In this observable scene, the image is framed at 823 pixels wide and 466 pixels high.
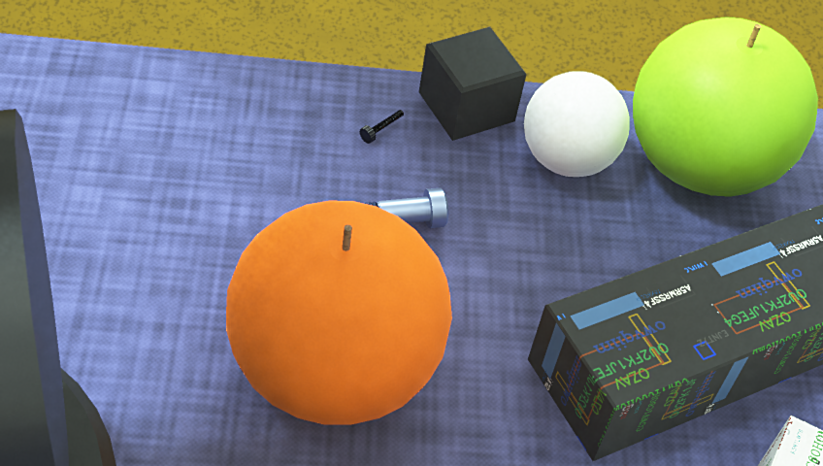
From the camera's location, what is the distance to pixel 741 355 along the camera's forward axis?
1.409ft

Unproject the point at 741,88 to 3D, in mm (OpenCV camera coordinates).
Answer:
(125, -54, 475)

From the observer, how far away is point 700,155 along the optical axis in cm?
48.5

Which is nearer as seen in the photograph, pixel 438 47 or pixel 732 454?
pixel 732 454

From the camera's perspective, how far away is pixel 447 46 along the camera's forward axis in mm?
519

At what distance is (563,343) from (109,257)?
0.172m

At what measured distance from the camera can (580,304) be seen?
43.6 centimetres

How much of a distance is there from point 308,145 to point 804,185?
21.0cm

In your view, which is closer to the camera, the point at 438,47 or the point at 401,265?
the point at 401,265

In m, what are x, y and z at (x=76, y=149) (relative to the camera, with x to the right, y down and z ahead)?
(-0.134, -0.033, 0.503)

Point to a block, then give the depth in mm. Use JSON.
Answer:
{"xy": [471, 83], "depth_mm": 507}

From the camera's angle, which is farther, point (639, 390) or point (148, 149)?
point (148, 149)

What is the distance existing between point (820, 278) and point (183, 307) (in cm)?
23.1

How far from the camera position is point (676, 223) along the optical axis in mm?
512

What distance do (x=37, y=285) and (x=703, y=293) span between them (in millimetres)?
242

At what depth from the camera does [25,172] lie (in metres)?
0.309

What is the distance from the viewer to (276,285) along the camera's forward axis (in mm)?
393

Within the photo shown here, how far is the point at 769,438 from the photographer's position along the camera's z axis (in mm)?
452
